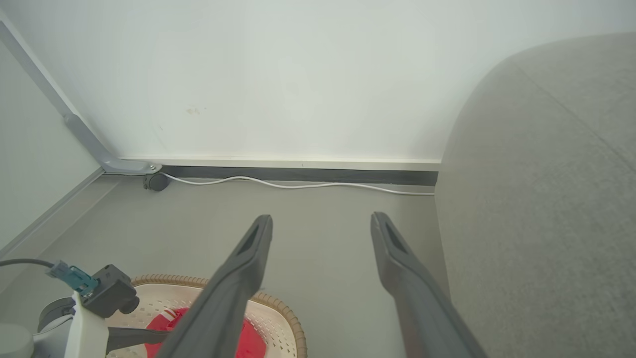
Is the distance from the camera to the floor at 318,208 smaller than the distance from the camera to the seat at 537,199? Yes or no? no
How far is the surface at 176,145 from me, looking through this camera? roughly 0.714 meters
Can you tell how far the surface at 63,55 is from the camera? roughly 0.565 meters
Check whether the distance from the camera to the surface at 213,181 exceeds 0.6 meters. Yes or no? yes
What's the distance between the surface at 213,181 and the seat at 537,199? roughly 0.755 meters
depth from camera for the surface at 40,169 roughly 0.615 meters
